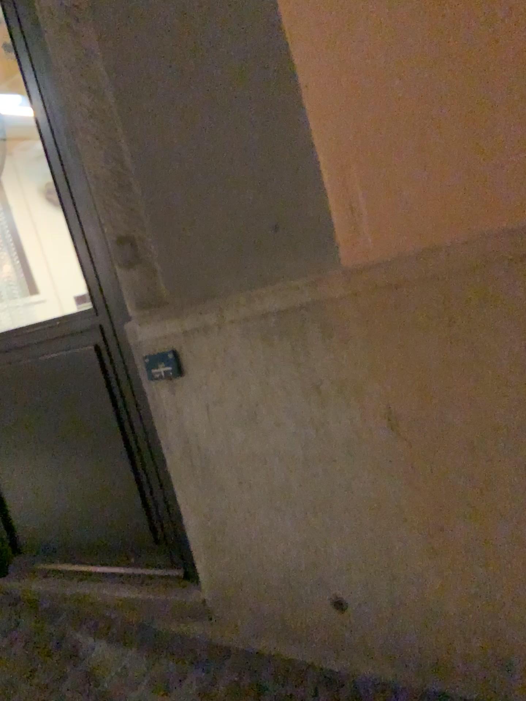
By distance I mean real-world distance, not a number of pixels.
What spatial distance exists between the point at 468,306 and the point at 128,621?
1.41 m

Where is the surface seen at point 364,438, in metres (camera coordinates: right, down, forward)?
(0.23, 0.21, 1.31)

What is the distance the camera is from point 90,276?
167 cm

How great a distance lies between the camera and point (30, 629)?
74.3 inches

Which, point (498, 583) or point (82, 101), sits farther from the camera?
point (82, 101)

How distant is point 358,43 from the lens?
3.73 ft

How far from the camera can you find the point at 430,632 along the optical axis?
1.36 metres

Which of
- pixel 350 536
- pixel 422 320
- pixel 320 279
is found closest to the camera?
pixel 422 320

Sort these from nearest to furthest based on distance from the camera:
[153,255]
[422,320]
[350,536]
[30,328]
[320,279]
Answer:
[422,320]
[320,279]
[350,536]
[153,255]
[30,328]

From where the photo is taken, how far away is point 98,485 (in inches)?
73.3

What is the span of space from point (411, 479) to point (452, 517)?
0.12 meters

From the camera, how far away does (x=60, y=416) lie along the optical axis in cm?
188

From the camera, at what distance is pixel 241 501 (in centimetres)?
153

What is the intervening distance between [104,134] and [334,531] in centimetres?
114

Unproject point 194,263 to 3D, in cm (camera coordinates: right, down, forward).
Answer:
(-17, -20, 145)

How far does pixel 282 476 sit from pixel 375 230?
2.08 feet

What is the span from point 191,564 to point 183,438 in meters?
0.42

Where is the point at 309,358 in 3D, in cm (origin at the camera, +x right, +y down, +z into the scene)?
(11, 4, 133)

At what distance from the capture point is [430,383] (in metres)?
1.22

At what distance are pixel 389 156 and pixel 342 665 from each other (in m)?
1.23

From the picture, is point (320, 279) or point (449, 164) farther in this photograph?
point (320, 279)

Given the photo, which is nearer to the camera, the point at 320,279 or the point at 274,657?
the point at 320,279

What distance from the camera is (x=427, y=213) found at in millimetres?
1154
